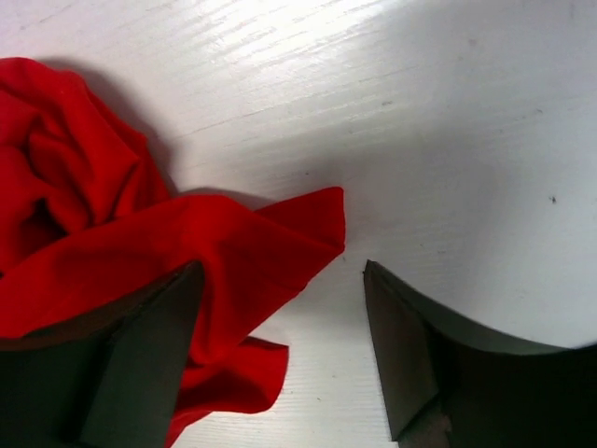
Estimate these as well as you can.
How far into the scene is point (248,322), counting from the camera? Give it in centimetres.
16.7 cm, roughly.
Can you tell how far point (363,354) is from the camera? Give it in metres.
It's 0.189 m away.
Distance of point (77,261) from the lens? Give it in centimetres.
Its depth is about 12.9 cm.
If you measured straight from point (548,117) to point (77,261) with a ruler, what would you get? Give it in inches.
The distance is about 6.6 in.
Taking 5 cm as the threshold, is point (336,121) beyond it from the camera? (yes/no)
yes
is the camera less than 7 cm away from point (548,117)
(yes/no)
no
